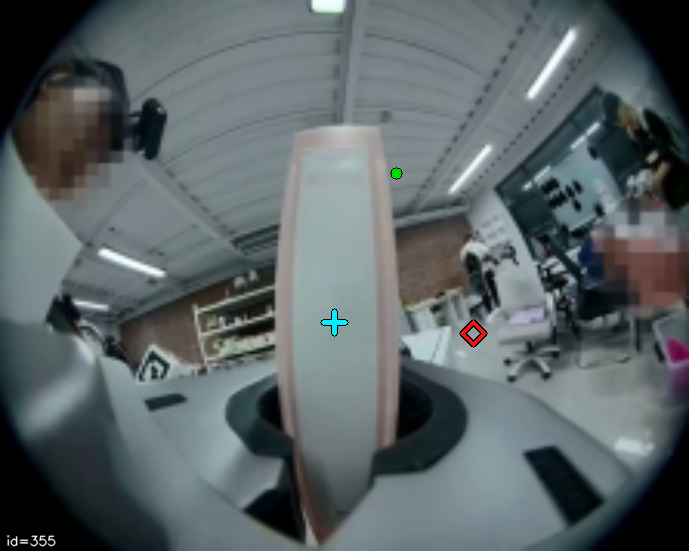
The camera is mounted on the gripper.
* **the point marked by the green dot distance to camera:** 8.3 feet
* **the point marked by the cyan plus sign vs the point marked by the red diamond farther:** The point marked by the red diamond
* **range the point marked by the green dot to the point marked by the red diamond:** 10.2 feet
